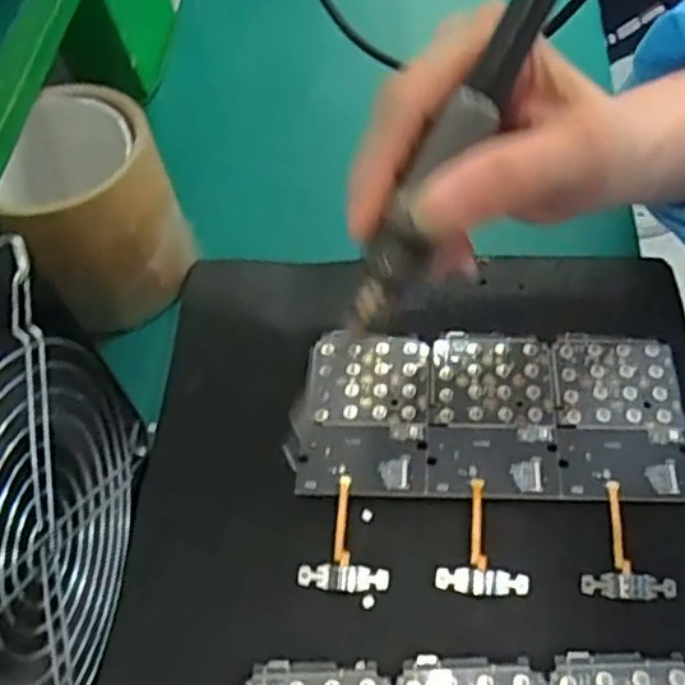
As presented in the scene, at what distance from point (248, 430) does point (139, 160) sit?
131 millimetres

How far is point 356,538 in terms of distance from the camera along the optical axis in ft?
1.015

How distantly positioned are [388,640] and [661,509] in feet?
0.400

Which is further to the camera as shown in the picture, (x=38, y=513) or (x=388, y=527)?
(x=388, y=527)

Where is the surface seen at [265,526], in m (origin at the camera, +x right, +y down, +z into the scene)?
(-0.031, 0.076, 0.315)

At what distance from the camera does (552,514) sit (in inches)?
12.06

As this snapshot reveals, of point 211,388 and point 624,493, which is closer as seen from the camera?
point 624,493

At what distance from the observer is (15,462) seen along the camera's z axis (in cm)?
24.3

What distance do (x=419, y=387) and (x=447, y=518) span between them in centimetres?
6.1

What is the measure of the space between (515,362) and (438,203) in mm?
150

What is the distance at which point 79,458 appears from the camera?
28.1 cm

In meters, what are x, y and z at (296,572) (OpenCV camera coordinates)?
(-0.018, 0.091, 0.304)

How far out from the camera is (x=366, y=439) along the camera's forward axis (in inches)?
13.00

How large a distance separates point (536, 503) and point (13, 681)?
0.197 meters

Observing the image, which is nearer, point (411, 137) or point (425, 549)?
point (411, 137)

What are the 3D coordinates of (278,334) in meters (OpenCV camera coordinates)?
(-0.031, -0.004, 0.368)

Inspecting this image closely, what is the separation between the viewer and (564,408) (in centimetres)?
32.8

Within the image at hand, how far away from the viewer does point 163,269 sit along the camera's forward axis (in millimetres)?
377

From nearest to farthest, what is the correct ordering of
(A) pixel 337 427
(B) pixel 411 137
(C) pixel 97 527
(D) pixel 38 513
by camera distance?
1. (B) pixel 411 137
2. (D) pixel 38 513
3. (C) pixel 97 527
4. (A) pixel 337 427

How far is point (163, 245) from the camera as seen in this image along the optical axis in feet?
1.220

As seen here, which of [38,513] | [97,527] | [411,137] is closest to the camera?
[411,137]

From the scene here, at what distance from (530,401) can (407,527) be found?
0.256 feet

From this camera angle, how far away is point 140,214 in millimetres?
349
